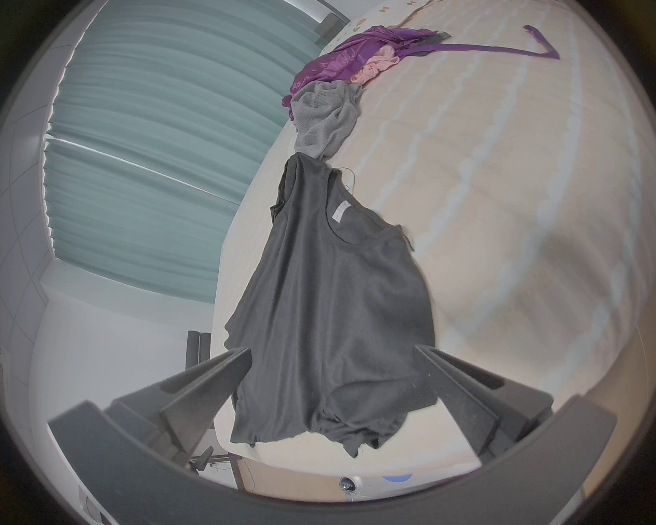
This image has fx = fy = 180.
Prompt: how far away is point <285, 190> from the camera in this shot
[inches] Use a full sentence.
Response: Along the camera's viewing axis, point <285, 190> is 14.3in out.

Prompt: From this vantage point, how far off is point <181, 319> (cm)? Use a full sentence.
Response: In camera coordinates, point <181, 319> has a depth of 186.0cm.

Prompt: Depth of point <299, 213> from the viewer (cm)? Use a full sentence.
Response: Point <299, 213> has a depth from the camera of 33.5cm.

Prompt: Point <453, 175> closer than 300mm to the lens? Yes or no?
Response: yes

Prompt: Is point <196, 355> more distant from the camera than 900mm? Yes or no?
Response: yes

